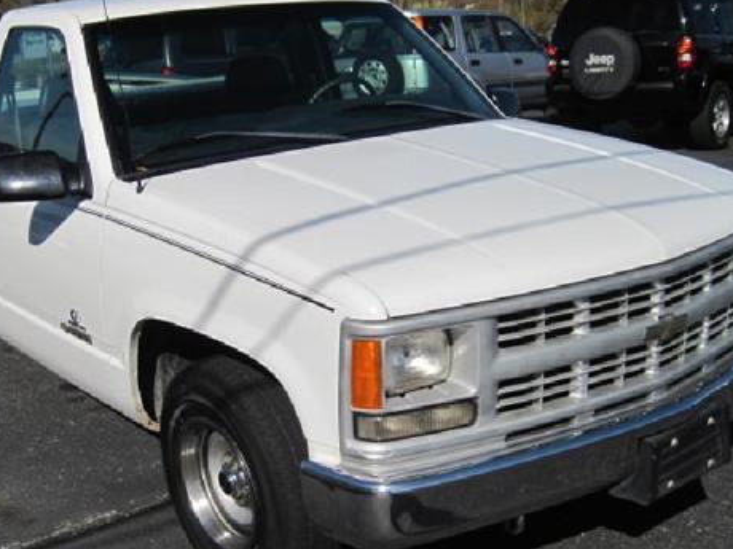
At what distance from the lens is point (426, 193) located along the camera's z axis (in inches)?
136

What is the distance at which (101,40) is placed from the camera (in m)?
4.14

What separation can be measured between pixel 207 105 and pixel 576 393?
5.94ft

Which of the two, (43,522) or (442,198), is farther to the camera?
(43,522)

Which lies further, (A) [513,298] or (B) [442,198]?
(B) [442,198]

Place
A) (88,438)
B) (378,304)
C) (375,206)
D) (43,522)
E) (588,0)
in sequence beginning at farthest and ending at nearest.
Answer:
(588,0) > (88,438) > (43,522) > (375,206) > (378,304)

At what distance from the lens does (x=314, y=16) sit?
15.3 ft

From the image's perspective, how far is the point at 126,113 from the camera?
3980mm

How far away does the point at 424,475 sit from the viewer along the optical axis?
2.89 metres

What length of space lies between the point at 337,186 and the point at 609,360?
0.99 m

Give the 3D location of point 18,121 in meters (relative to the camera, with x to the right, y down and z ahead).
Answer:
(-1.44, -0.63, 4.65)

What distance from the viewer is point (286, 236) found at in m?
3.16

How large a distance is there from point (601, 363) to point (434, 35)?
13.4 meters

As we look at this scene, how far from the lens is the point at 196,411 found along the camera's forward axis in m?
3.41

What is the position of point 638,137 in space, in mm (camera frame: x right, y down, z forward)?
(3560, -1796, 15124)

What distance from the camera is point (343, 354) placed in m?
2.83

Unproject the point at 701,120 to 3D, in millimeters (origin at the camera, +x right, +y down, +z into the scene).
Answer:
(3811, -1756, 13148)

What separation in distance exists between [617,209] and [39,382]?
3517 millimetres

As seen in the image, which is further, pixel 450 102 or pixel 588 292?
pixel 450 102

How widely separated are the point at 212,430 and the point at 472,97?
197cm

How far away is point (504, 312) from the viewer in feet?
9.43

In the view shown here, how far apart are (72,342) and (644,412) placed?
2.09m

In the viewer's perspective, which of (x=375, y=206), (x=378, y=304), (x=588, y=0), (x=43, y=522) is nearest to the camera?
(x=378, y=304)
